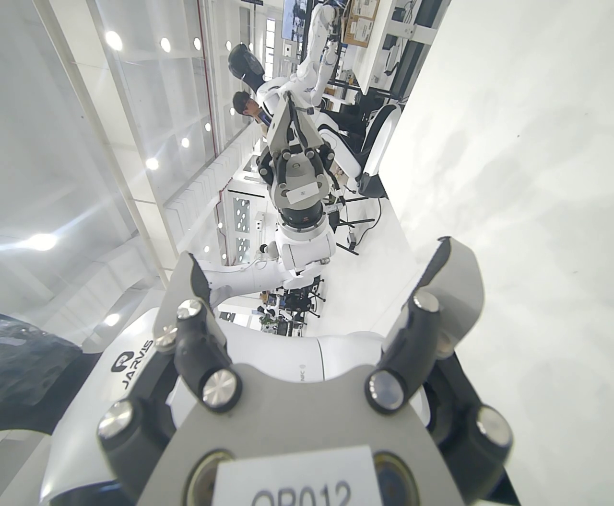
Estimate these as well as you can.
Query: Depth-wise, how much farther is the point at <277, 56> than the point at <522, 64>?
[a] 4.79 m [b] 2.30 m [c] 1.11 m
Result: a
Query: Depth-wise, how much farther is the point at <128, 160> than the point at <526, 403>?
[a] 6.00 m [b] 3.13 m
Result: b
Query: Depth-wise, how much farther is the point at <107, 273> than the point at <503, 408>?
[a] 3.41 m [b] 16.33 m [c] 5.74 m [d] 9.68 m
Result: a
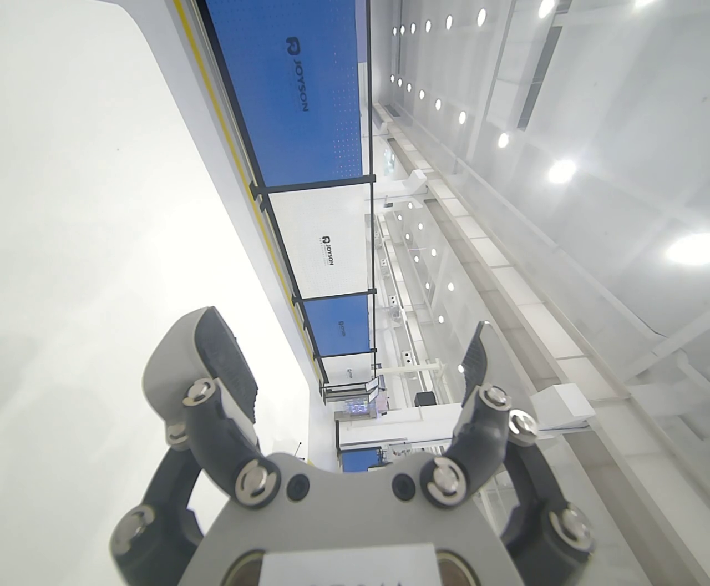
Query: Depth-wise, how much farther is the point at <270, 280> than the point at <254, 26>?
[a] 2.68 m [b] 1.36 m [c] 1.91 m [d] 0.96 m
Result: d
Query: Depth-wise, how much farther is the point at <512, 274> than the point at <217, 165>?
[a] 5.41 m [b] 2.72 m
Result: b
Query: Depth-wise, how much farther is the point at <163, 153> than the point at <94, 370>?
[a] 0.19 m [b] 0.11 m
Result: b
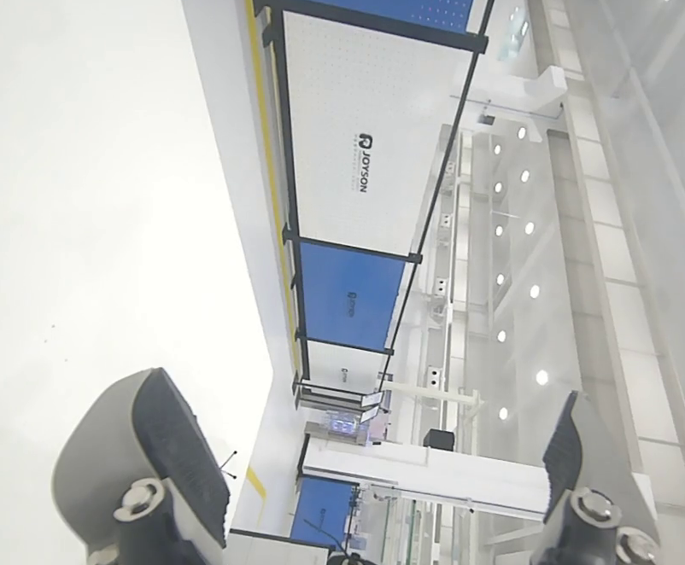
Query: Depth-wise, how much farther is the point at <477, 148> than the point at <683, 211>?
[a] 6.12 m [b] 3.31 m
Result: b
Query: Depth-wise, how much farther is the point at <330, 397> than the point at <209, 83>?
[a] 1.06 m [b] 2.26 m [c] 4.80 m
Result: b
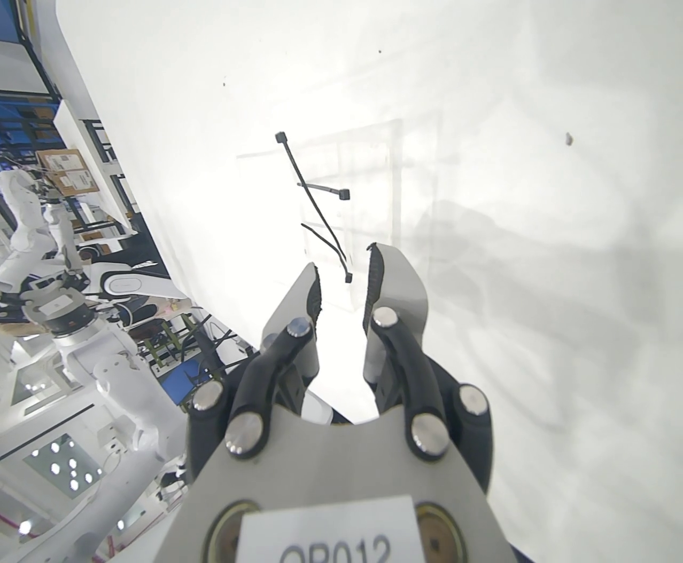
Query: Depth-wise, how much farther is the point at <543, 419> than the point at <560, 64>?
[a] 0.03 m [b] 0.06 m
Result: b
